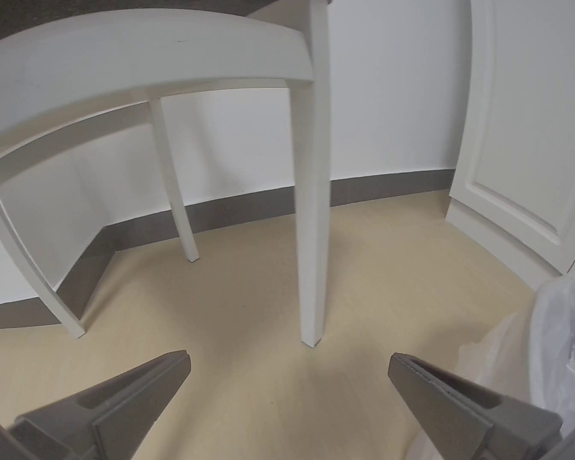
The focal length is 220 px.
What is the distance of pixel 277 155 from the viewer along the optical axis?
610mm

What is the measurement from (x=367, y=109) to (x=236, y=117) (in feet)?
1.253

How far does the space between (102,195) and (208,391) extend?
0.590 meters

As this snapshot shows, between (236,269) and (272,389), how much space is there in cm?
28.6

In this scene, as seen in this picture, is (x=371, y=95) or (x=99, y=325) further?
(x=371, y=95)

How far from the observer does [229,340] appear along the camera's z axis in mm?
341

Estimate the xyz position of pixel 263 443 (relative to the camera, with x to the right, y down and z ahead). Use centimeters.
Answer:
(-3.1, 26.7, 20.1)

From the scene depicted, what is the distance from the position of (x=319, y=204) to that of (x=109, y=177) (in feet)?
2.010

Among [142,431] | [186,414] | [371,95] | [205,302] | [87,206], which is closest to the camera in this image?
[142,431]

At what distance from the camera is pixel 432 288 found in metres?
0.401

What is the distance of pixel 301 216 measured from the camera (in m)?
0.212

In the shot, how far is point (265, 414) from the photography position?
0.772ft

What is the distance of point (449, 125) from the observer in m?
0.691

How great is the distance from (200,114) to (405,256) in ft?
2.033

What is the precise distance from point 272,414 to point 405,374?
0.260 metres

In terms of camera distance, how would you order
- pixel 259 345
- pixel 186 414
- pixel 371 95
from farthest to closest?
pixel 371 95 > pixel 259 345 > pixel 186 414

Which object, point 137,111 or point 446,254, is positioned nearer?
point 137,111

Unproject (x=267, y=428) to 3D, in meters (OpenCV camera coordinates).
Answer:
(-0.026, 0.257, 0.218)

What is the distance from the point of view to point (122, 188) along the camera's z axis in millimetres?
528

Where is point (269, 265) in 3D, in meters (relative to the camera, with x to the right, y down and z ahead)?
(-0.043, 0.081, 0.503)

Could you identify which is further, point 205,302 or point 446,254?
point 446,254

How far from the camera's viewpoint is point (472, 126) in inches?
17.66

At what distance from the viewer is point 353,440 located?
0.197m
